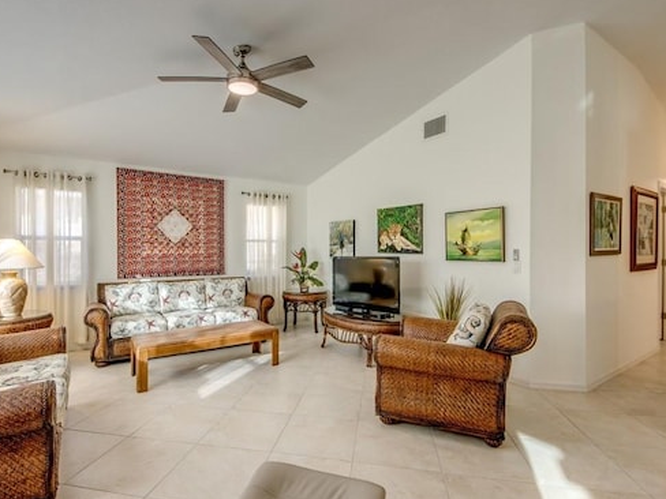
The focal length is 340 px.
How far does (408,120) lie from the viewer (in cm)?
456

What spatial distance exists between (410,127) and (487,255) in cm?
196

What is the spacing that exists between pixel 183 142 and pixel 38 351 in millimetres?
2713

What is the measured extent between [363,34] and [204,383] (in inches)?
134

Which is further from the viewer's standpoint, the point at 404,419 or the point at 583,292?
the point at 583,292

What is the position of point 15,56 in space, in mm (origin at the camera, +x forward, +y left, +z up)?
(2278, 2241, 1358)

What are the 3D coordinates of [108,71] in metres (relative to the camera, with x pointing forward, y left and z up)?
(2.71, 1.85, 1.45)

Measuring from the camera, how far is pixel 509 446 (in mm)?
2269

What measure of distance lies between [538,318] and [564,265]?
53cm

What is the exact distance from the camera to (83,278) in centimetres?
401

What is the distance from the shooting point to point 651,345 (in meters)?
4.27

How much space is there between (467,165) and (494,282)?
1.30 meters

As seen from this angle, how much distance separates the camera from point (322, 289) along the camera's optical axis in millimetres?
5753

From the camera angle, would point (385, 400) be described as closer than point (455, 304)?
Yes

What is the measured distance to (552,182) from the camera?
3.29 meters

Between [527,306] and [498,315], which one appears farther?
[527,306]

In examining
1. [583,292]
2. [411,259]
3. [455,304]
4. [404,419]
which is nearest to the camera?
[404,419]

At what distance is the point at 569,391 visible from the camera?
3180 mm

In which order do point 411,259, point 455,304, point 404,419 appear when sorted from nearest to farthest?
point 404,419 < point 455,304 < point 411,259

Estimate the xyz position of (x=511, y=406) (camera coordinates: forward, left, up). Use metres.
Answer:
(2.86, -1.42, -1.28)

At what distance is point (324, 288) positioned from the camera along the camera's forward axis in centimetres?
574

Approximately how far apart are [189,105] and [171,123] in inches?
15.4

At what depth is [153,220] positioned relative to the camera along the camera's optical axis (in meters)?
4.59
